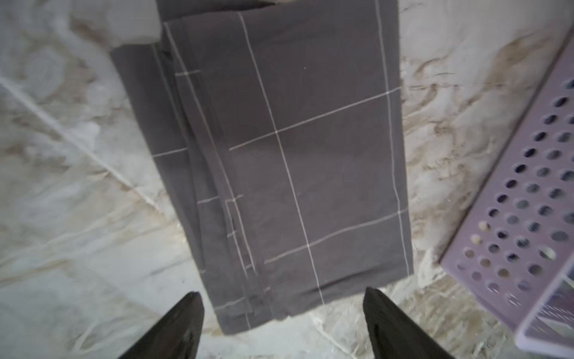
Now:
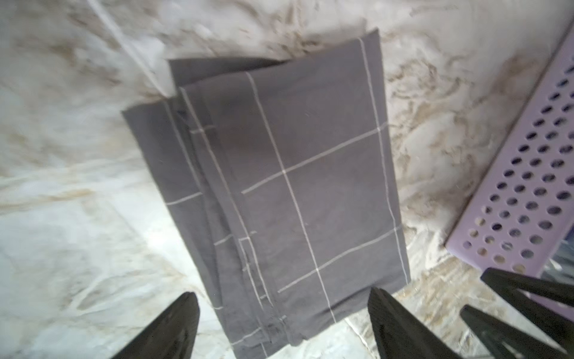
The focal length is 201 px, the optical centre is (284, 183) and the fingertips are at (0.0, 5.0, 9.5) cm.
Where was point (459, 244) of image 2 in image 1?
[454, 263]
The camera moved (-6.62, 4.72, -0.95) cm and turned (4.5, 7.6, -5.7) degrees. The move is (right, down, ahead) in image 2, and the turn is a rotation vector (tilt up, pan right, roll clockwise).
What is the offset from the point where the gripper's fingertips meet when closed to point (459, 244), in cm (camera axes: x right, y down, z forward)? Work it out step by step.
In image 1: (454, 263)
Lens distortion: small
With the camera's turn undone = (454, 263) rotated by (-4.5, -7.6, 5.7) degrees = (409, 288)
Disparity in x = 409 − 459 = -50 px
Pixels from centre = 409 − 284 = 125 px
Depth = (focal length × move right − pixels from centre × move ahead) / disparity = (201 × (-6.62) − 125 × (-0.95)) / (-50) = (-1330.62 − (-118.75)) / (-50) = -1211.87 / (-50) = 24.2 cm
Right of the camera ≈ 21.2 cm
Down from the camera ≈ 6.8 cm
Offset = (right, down, depth) − fingertips = (21.2, 6.8, 24.2) − (0.0, 5.0, 9.5) = (21.2, 1.8, 14.7) cm
Between the fingers? no
